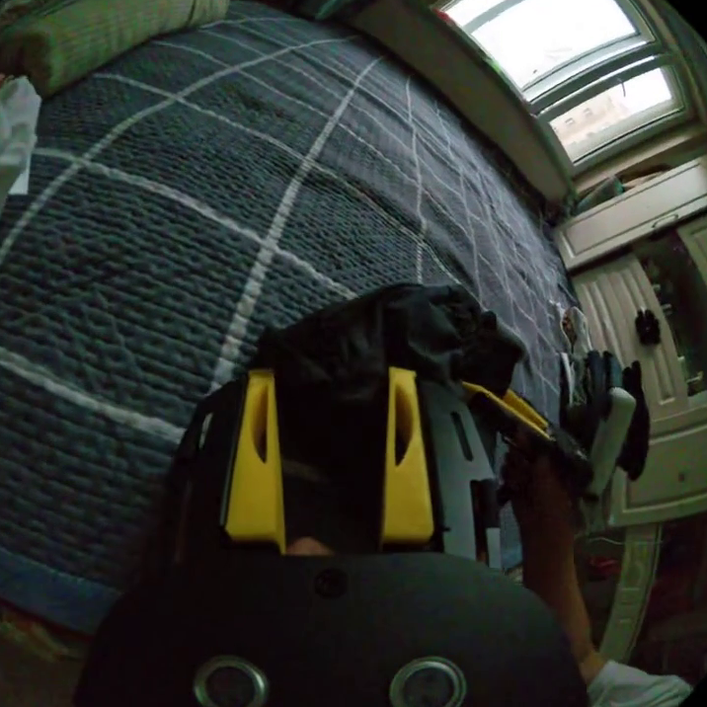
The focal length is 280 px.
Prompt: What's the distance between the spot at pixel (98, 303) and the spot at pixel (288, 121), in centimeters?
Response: About 33.7 centimeters apart.

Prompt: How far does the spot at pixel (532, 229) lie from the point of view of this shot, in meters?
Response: Looks like 1.343 meters.

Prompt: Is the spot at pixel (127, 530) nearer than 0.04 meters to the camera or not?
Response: No

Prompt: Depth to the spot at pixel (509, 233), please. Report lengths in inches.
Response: It's roughly 35.0 inches from the lens.

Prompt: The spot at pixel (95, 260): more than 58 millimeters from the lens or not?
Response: Yes

